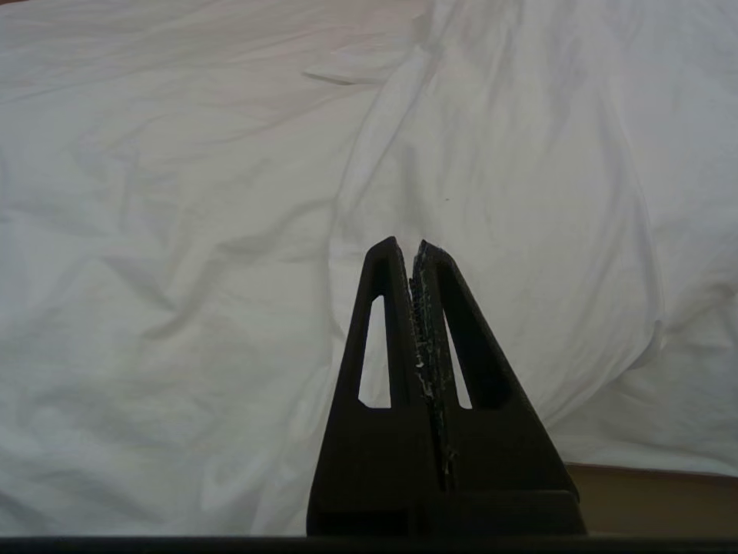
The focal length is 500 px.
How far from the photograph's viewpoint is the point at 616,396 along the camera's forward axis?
1.447 feet

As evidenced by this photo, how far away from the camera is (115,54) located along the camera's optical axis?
0.658 meters

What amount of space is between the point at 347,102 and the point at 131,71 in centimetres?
28.9

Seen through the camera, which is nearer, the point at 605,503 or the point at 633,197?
the point at 633,197

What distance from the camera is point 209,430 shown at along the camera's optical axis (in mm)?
415

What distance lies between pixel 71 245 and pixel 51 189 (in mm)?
54

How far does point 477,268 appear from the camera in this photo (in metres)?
0.346

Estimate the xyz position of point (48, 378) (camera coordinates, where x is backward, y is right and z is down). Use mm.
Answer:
(-415, -269, 85)

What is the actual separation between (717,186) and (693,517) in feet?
1.255

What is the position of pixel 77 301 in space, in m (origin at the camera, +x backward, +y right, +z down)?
(-0.410, -0.242, 0.020)

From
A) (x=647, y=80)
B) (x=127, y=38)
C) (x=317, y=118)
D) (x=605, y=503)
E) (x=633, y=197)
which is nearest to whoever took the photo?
(x=633, y=197)

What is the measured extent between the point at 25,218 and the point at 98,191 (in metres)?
0.065

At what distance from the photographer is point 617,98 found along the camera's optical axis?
37.8 cm

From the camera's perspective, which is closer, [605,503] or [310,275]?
[310,275]

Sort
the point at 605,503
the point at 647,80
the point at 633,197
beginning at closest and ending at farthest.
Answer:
the point at 633,197
the point at 647,80
the point at 605,503

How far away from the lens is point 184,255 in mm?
403

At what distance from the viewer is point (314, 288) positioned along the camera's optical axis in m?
0.399

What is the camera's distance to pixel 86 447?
40.2 centimetres

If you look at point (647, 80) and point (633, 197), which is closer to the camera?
point (633, 197)

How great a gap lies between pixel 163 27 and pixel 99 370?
622 mm

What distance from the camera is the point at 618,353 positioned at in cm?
35.3

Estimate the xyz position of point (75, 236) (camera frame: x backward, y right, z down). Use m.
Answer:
(-0.412, -0.244, -0.033)

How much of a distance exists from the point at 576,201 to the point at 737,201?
0.114 meters
